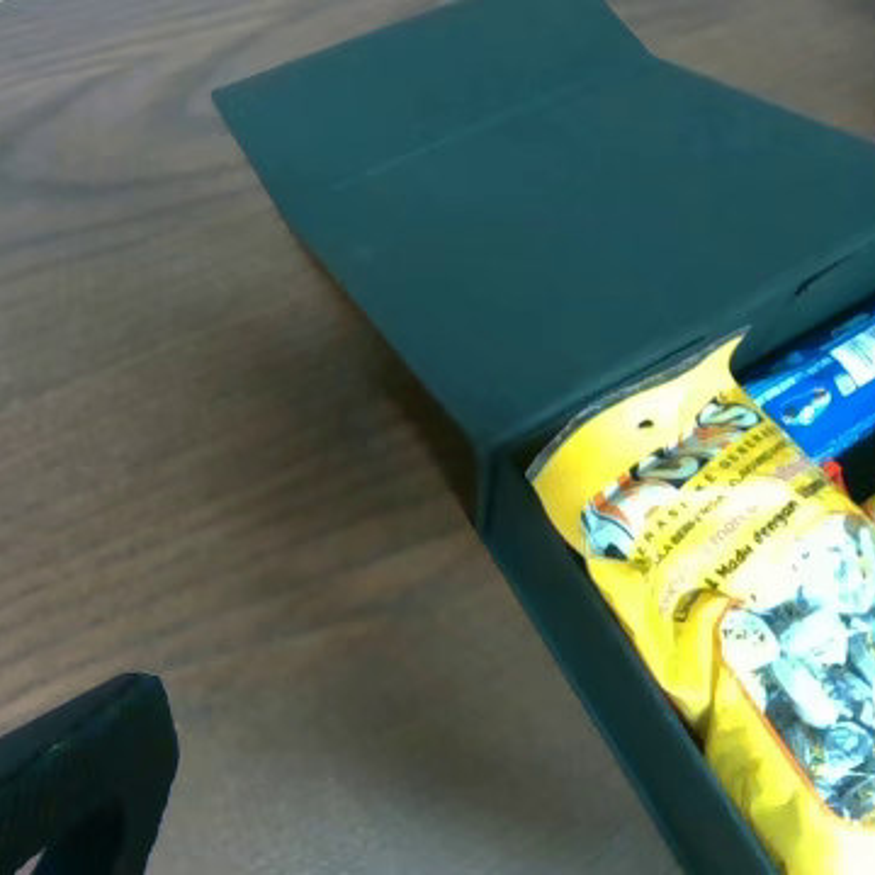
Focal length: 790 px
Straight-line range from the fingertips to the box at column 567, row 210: 24cm.
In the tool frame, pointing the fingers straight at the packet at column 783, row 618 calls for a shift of 7cm to the right and 7cm down.
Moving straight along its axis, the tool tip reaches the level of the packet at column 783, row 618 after 11cm.
